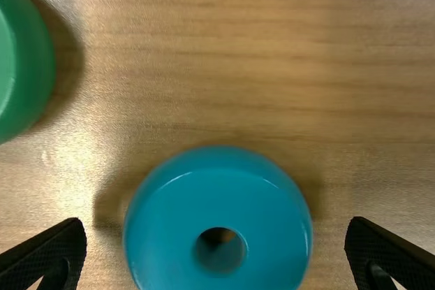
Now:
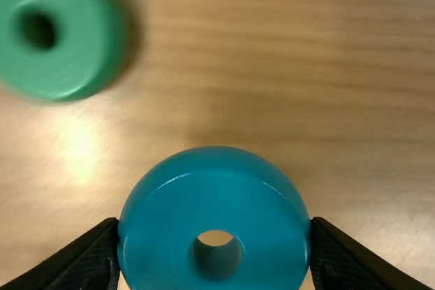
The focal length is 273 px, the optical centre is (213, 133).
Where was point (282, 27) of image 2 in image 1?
[263, 42]
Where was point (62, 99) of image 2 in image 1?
out of view
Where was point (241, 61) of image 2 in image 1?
[212, 88]
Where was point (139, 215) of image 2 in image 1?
moved
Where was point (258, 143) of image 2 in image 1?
hidden
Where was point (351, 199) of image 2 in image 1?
hidden
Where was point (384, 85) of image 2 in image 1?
[404, 113]
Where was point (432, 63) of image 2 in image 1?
out of view
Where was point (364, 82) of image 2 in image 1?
[378, 110]
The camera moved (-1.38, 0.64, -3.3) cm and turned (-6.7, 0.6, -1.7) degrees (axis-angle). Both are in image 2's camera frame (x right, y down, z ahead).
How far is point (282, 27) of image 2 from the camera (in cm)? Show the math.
In image 1: (263, 42)
Lens distortion: small
With the camera's turn undone = (263, 42) rotated by (6.7, -0.6, 1.7) degrees = (266, 7)
Disparity in y = 7 - 27 = -20 px
Pixels from centre = 7 - 133 = -126 px
Depth = (focal length * move down - pixels from centre * move ahead) / disparity = (273 * 0.64 - (-126) * (-3.3)) / (-20) = (174.72 - 415.8) / (-20) = -241.08 / (-20) = 12.1 cm
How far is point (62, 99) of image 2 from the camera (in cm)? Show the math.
In image 1: out of view, so can't triangulate
Depth ≈ 11.1 cm
